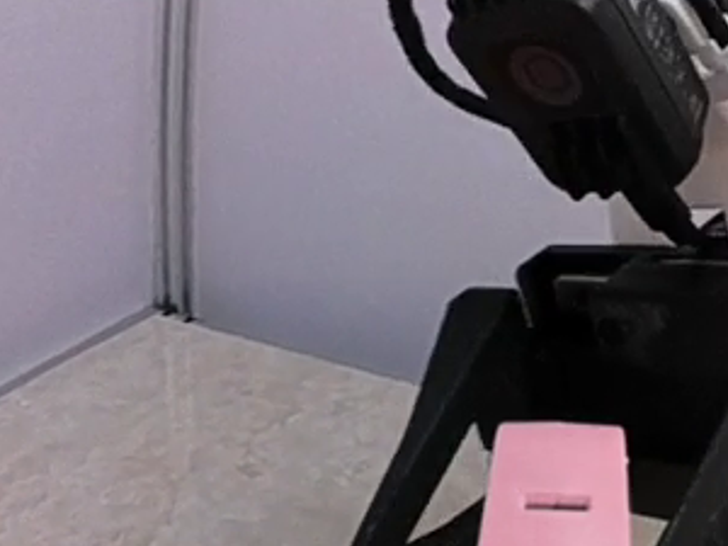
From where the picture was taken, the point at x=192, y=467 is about 0.571 m away.
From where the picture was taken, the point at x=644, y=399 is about 0.195 m away.
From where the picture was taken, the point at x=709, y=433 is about 0.183 m away.
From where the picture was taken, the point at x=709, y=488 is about 0.134 m away.
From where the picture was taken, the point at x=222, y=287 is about 0.887 m away.
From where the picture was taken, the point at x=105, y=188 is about 0.787 m away.
